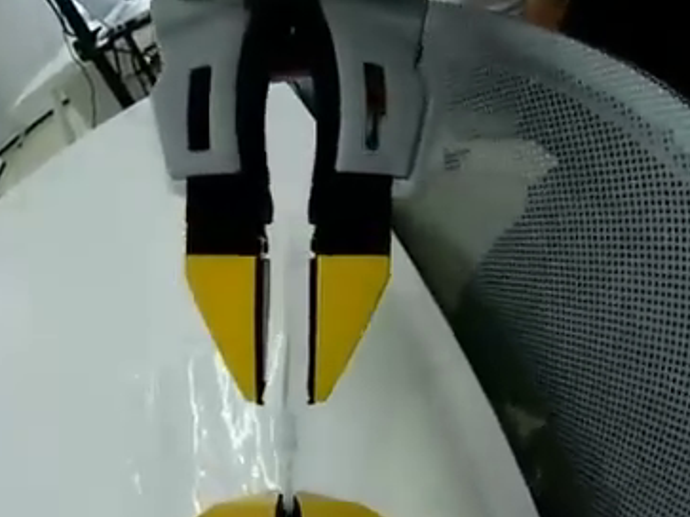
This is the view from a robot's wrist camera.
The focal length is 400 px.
Could you estimate how far the surface at (227,99) is from the camera (inches)?
Answer:
4.3
Is the surface at (223,80) nearer to the camera than the surface at (229,440), or the other way round?
Answer:
surface at (223,80)
Is the surface at (249,251) in front of the surface at (472,286), as seen from the camera? Answer yes or no.
Answer:
yes
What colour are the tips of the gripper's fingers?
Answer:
The tips of the gripper's fingers are yellow.
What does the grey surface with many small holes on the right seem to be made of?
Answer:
Some kind of mesh
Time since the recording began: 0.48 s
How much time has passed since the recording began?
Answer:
0.48 s
Report the depth value at the white table at (44,419). Measure in inches.
Answer:
10.4
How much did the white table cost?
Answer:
The photo can't show what the table cost, so I can't tell.
